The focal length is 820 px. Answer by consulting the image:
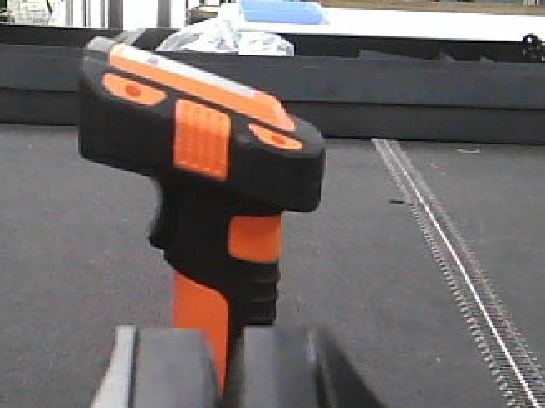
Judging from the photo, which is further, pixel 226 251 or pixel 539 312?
pixel 539 312

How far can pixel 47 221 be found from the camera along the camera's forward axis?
0.63 metres

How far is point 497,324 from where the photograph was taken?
519mm

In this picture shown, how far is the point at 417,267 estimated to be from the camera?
1.941 feet

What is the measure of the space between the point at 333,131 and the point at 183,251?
0.61 meters

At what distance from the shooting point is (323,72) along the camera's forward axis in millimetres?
896

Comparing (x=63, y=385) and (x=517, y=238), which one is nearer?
(x=63, y=385)

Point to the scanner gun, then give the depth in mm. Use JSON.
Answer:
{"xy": [208, 161], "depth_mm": 294}

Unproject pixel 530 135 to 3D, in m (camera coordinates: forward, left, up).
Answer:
(0.921, -0.283, 0.076)

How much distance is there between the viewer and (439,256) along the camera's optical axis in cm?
61.3

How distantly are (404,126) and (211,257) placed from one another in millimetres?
625

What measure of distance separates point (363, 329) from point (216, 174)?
0.772ft

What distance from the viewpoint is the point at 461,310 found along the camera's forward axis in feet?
1.75

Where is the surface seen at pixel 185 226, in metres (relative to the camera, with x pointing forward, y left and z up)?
(0.317, 0.034, -0.009)

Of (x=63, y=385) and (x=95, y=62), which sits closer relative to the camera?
(x=95, y=62)

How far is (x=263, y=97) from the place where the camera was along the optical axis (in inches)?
12.70

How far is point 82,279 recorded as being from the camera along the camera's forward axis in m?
0.54
